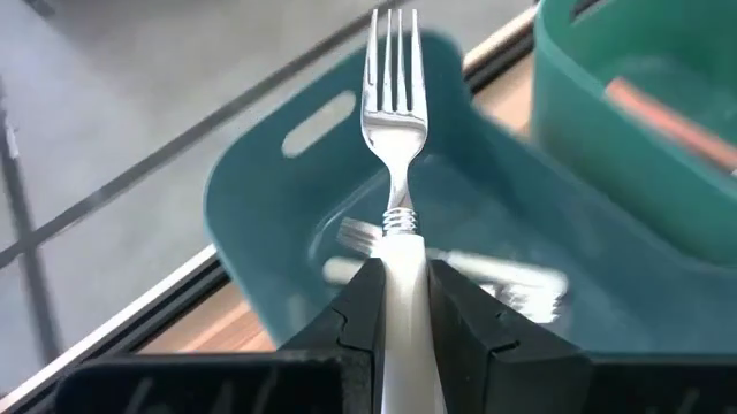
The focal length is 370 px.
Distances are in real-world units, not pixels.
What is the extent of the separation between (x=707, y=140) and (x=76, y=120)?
2.203 meters

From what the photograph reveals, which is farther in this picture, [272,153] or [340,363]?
[272,153]

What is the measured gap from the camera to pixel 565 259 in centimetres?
26.5

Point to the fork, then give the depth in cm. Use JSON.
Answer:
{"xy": [394, 128], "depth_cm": 12.9}

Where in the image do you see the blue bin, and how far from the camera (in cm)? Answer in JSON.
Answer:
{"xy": [266, 219], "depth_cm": 24.8}

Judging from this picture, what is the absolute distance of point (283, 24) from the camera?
1731mm

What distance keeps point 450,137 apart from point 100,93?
81.19 inches

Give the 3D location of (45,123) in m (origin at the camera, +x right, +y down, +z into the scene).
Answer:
(-1.539, -0.410, 1.739)

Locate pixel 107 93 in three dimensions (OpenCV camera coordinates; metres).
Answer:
(-1.256, -0.556, 1.753)

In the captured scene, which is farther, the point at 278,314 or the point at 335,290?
the point at 335,290

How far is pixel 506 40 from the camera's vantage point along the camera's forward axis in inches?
13.55

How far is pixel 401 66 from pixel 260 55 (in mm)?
1743

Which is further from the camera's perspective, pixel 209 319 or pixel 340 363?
pixel 209 319

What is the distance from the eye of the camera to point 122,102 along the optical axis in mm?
1711

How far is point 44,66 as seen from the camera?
1.921 meters

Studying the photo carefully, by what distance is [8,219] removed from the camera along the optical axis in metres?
1.538

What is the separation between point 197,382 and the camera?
3.5 cm

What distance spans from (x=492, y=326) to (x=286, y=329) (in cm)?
13.5

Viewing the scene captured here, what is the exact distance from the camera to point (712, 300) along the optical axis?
0.185m
